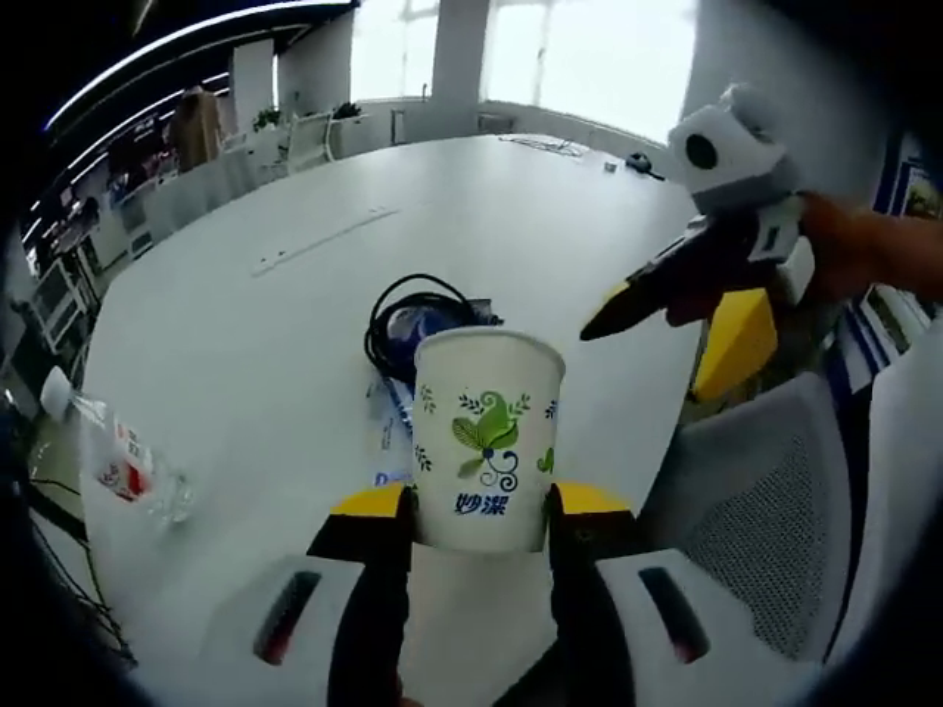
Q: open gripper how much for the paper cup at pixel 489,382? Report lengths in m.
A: Around 0.051 metres
